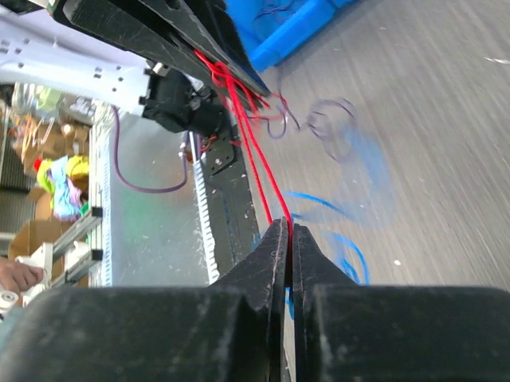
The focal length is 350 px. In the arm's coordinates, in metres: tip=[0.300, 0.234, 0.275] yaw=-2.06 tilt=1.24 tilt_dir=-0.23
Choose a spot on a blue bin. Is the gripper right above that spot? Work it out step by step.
Blue bin: at (277, 37)
Spot straight below the gripper: (446, 263)
Gap right in the picture ≈ -0.187 m
Gap up in the picture ≈ 0.331 m
Picture right, in the arm's axes = (cos(yaw), sin(yaw)) = (cos(-2.06), sin(-2.06)) = (-0.470, -0.883)
Picture up, in the arm's axes = (-sin(yaw), cos(yaw)) = (0.883, -0.470)
Move = gap right * picture right + gap up * picture up = -0.187 * (-0.470, -0.883) + 0.331 * (0.883, -0.470) = (0.380, 0.010) m
Goal = tip + move = (0.300, 0.234) + (0.380, 0.010) = (0.680, 0.244) m
Distance to move = sqrt(0.380^2 + 0.010^2) = 0.380 m
Lined up (within 0.02 m)? 0.380 >= 0.02, so no
